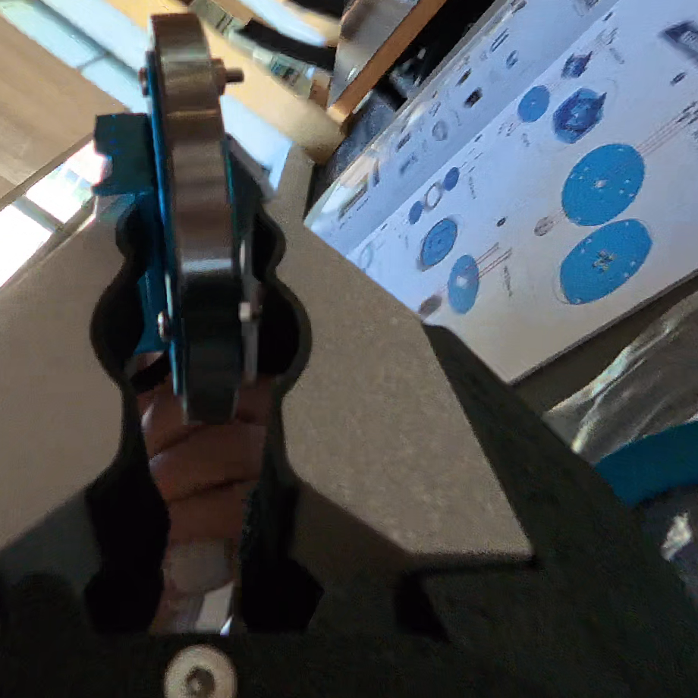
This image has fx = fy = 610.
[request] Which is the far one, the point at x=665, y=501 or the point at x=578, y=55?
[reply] I think the point at x=578, y=55.
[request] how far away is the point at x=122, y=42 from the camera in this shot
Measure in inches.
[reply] Depth: 169.8 in.
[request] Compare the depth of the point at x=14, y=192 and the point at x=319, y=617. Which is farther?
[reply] The point at x=14, y=192 is deeper.
